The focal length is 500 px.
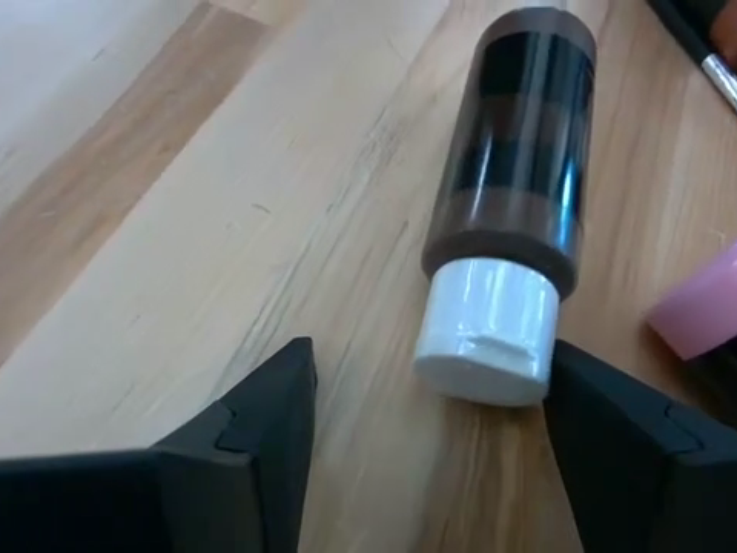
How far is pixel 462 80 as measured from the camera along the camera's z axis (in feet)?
0.496

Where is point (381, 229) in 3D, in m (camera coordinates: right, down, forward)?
(0.003, -0.012, 0.126)

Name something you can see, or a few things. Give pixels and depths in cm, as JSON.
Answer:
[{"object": "brown paint bottle", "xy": [508, 146], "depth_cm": 10.2}, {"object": "white cap", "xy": [487, 326], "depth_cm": 8.7}]

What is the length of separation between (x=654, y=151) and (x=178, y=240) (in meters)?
0.136

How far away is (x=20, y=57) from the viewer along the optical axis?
0.465 ft

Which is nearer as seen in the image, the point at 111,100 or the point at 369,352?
the point at 369,352

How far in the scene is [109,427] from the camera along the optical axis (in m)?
0.101

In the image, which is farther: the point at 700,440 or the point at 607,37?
the point at 607,37

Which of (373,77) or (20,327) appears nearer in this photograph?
(20,327)

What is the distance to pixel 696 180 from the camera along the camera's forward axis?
0.141m

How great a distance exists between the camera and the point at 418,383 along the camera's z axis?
0.110 m

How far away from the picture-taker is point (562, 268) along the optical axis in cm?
9.5

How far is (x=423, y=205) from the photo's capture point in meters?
0.130

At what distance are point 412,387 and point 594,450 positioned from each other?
4.0 cm

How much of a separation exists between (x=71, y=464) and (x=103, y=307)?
84 millimetres

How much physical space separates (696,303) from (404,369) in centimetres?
6.3

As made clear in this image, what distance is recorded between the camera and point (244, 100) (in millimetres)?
141

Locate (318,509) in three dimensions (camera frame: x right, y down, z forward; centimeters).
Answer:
(-1.0, 4.6, 9.7)
